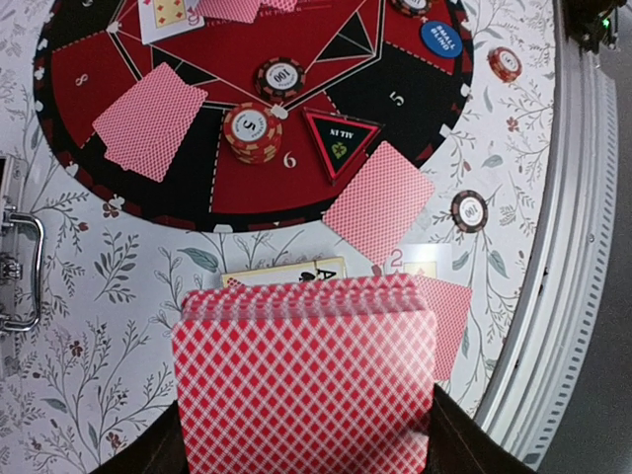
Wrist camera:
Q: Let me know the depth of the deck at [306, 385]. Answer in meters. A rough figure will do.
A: 0.07 m
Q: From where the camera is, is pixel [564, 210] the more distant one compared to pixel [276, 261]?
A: Yes
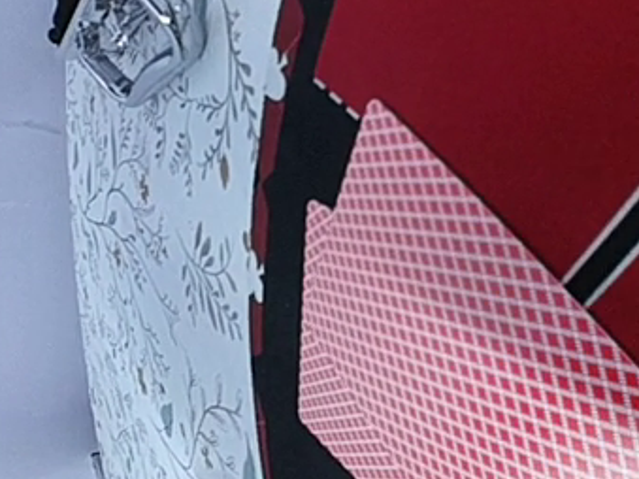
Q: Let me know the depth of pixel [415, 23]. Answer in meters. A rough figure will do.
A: 0.11 m
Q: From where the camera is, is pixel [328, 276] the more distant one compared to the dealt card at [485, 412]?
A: Yes
